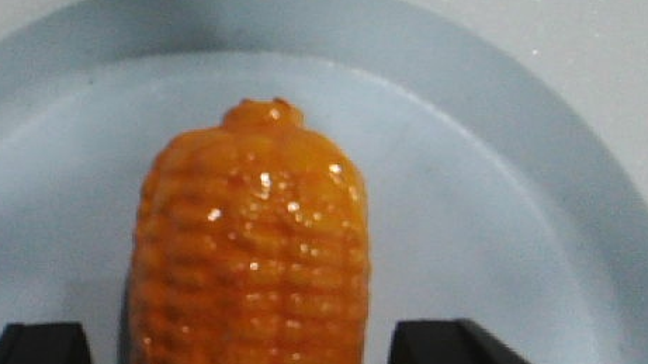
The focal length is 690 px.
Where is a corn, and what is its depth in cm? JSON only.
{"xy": [248, 300], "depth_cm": 11.2}
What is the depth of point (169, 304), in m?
0.117
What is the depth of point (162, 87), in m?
0.156
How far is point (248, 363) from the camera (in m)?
0.112
